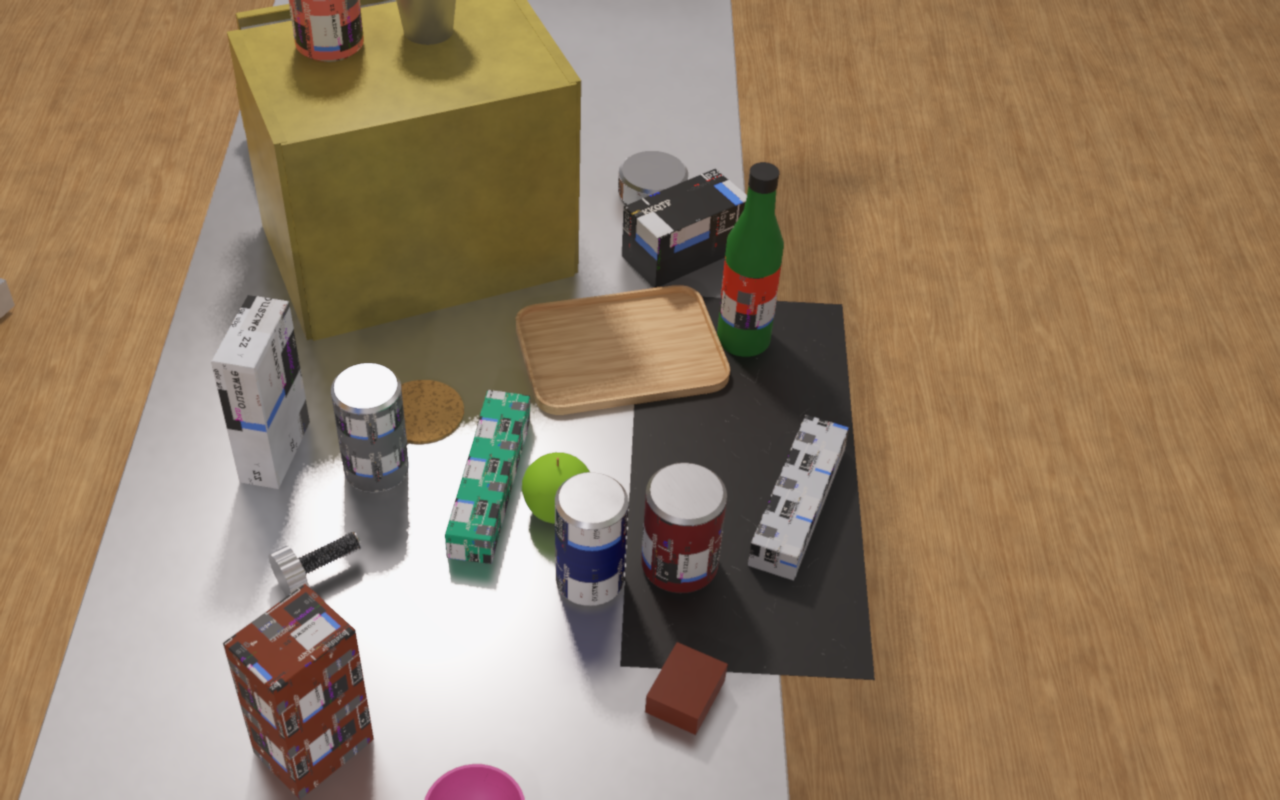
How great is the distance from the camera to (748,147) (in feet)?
10.01

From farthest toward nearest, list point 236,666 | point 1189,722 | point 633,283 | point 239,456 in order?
point 1189,722, point 633,283, point 239,456, point 236,666

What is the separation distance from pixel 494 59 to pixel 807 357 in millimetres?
464

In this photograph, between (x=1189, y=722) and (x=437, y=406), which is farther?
(x=1189, y=722)

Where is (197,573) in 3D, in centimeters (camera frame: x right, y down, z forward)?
(-41.7, 16.4, 140.4)

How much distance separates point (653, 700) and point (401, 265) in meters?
0.57

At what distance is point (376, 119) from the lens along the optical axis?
1.47 m

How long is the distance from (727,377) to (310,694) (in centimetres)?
61.1

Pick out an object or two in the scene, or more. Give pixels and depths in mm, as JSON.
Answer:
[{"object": "can", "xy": [371, 427], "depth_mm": 1409}, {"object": "box", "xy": [681, 227], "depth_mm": 1667}]

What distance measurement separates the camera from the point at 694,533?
4.402 feet

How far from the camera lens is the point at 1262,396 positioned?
261.0 centimetres

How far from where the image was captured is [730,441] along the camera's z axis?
1.55 m

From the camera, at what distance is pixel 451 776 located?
1.24 metres

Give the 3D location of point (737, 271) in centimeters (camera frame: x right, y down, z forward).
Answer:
(10.2, -13.4, 155.5)

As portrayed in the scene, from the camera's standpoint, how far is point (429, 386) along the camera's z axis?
1580mm

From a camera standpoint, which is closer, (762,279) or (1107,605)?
(762,279)

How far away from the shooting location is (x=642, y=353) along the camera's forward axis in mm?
1629

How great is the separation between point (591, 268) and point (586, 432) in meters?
0.26
